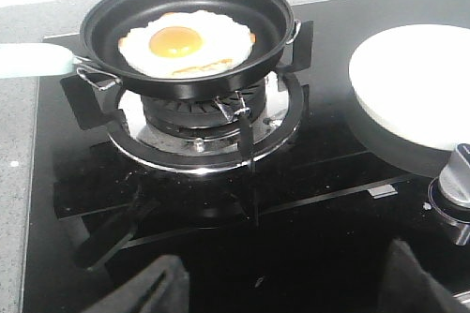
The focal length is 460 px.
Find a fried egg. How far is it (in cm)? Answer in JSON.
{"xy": [182, 45], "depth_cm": 36.0}
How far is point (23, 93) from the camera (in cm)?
44.1
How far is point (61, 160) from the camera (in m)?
0.377
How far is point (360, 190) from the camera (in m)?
0.359
